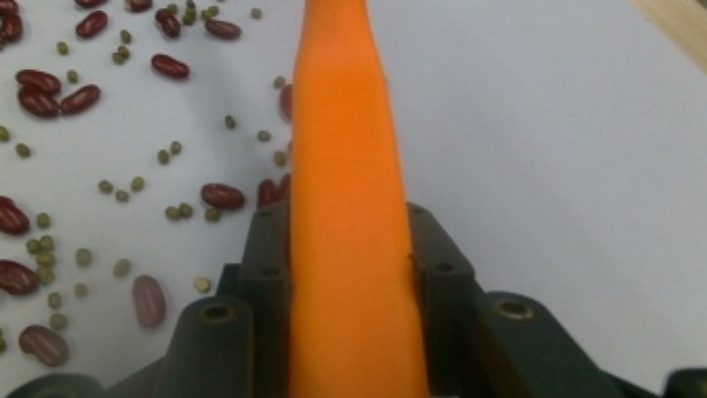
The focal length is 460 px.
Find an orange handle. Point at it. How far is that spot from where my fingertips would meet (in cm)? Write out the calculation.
Where the fingertips would meet: at (333, 246), depth ≈ 11.2 cm
Orange handle: at (358, 392), depth ≈ 7.0 cm
Forward = object depth - fingertip depth = 7.0 - 11.2 = -4.2 cm
Right of the fingertips ≈ 0.1 cm
Down from the fingertips ≈ 2.0 cm
Total distance = sqrt(forward^2 + right^2 + down^2) = sqrt((-4.2)^2 + 0.1^2 + 2.0^2) = 4.7 cm
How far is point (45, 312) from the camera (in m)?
0.132
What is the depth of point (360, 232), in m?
0.084
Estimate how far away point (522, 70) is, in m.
0.219
